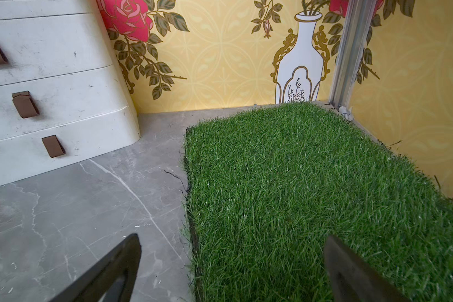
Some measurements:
Please report the distance between the fingertips and the bottom drawer at (12, 154). Use millimetres. No need to be exact. Tell me briefly. approx 444 millimeters
Please report the distance between the fingertips and the white top drawer at (56, 45). Use millimetres. No need to be exact. Tell me briefly. approx 390 millimeters
Please report the distance between the fingertips and the brown handle at (23, 102). Use millimetres. No need to be exact. Tell me briefly. approx 405 millimeters
